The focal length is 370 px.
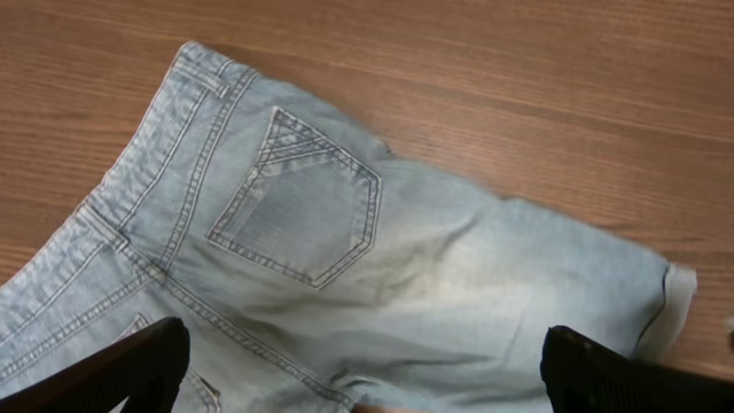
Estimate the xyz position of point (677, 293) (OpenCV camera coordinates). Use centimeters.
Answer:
(30.3, 8.4, 36.1)

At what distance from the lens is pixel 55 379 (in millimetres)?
61

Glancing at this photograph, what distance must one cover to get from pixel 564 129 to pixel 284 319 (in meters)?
0.32

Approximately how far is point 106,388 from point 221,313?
0.932 ft

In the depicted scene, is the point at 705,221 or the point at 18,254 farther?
the point at 705,221

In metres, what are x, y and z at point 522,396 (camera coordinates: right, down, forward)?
(0.143, 0.175, 0.343)

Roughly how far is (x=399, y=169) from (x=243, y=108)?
151 millimetres

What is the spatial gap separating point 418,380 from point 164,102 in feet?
1.11

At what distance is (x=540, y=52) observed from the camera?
1.164 ft

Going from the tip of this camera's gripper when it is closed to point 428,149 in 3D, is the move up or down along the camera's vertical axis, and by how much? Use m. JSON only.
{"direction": "up", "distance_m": 0.088}

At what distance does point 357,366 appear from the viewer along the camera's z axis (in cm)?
33.7

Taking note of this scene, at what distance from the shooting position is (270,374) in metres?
0.33

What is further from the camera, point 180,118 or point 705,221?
point 705,221

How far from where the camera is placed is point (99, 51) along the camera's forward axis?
327mm

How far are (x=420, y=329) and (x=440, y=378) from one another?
4.9cm

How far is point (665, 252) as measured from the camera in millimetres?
361

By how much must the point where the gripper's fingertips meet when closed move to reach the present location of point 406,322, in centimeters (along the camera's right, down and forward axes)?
(3.6, 7.1, 24.5)

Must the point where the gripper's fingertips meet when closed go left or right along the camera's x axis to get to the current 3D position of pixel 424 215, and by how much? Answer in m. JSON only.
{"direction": "right", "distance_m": 0.053}

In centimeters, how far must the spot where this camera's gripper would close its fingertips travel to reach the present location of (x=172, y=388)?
4.7

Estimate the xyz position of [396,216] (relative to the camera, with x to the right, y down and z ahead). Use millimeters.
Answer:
(26, 8, 343)

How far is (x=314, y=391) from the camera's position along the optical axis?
0.33m

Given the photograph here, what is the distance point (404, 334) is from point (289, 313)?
0.10 meters

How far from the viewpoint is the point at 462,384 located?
0.34 m

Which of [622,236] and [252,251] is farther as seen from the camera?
[622,236]

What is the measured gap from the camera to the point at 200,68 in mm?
333
